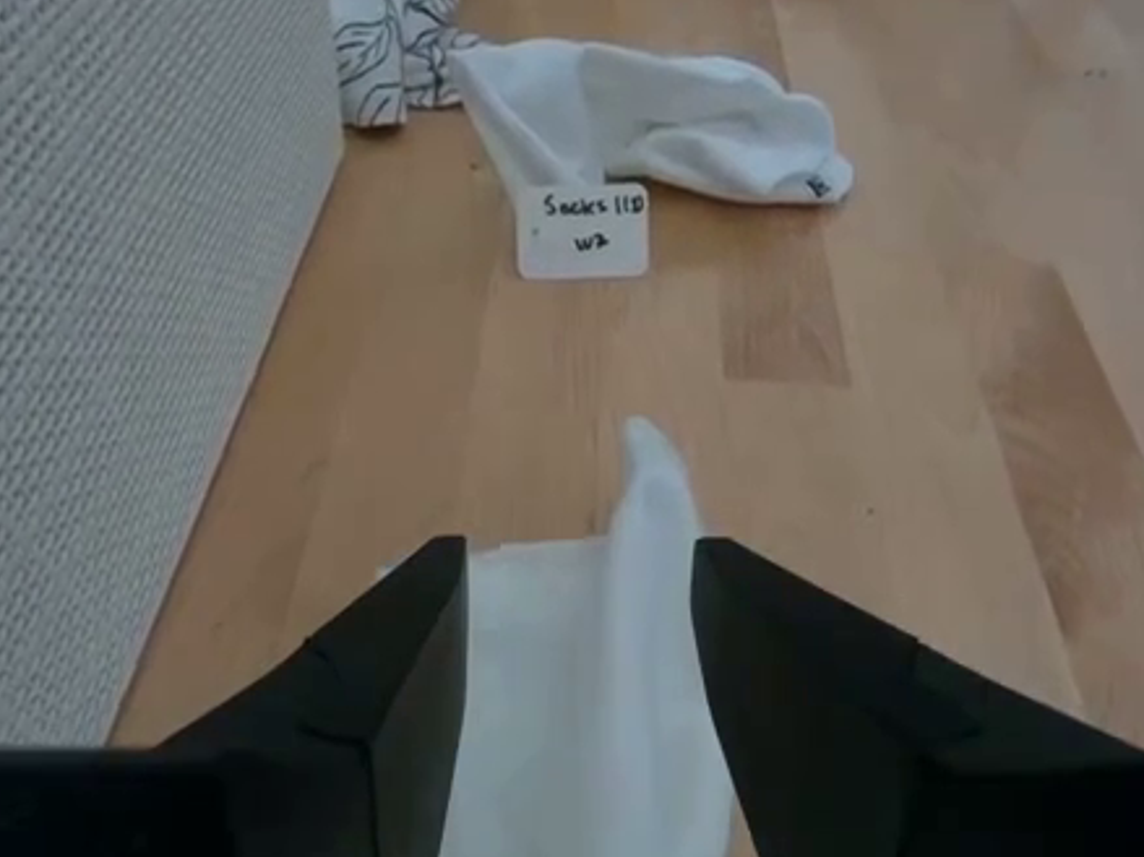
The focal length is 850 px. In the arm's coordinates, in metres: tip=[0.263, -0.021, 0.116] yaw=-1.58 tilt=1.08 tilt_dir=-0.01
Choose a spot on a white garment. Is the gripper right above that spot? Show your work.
White garment: at (590, 800)
Spot straight below the gripper: (555, 819)
Offset right in the picture ≈ 0.008 m
Offset up in the picture ≈ 0.005 m
Picture right, in the arm's axes = (cos(yaw), sin(yaw)) = (cos(-1.58), sin(-1.58)) = (-0.009, -1.000)
Picture up, in the arm's axes = (-sin(yaw), cos(yaw)) = (1.000, -0.009)
Move = offset right × picture right + offset up × picture up = 0.008 × (-0.009, -1.000) + 0.005 × (1.000, -0.009) = (0.005, -0.008) m
Target = tip + move = (0.263, -0.021) + (0.005, -0.008) = (0.268, -0.029) m
Length of the move = √(0.005² + (-0.008)²) = 0.009 m
Lined up (within 0.02 m)? 0.009 < 0.02, so yes
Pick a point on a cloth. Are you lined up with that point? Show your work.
Cloth: at (590, 110)
Spot straight below the gripper: (555, 819)
Offset right in the picture ≈ 0.020 m
Offset up in the picture ≈ 0.247 m
Picture right, in the arm's axes = (cos(yaw), sin(yaw)) = (cos(-1.58), sin(-1.58)) = (-0.009, -1.000)
Picture up, in the arm's axes = (-sin(yaw), cos(yaw)) = (1.000, -0.009)
Move = offset right × picture right + offset up × picture up = 0.020 × (-0.009, -1.000) + 0.247 × (1.000, -0.009) = (0.247, -0.022) m
Target = tip + move = (0.263, -0.021) + (0.247, -0.022) = (0.510, -0.043) m
Length of the move = √(0.247² + (-0.022)²) = 0.248 m
Lined up (within 0.02 m)? 0.248 ≥ 0.02, so no
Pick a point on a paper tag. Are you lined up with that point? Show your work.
Paper tag: at (585, 225)
Spot straight below the gripper: (555, 819)
Offset right in the picture ≈ 0.018 m
Offset up in the picture ≈ 0.211 m
Picture right, in the arm's axes = (cos(yaw), sin(yaw)) = (cos(-1.58), sin(-1.58)) = (-0.009, -1.000)
Picture up, in the arm's axes = (-sin(yaw), cos(yaw)) = (1.000, -0.009)
Move = offset right × picture right + offset up × picture up = 0.018 × (-0.009, -1.000) + 0.211 × (1.000, -0.009) = (0.211, -0.020) m
Target = tip + move = (0.263, -0.021) + (0.211, -0.020) = (0.474, -0.041) m
Length of the move = √(0.211² + (-0.020)²) = 0.212 m
Lined up (within 0.02 m)? 0.212 ≥ 0.02, so no
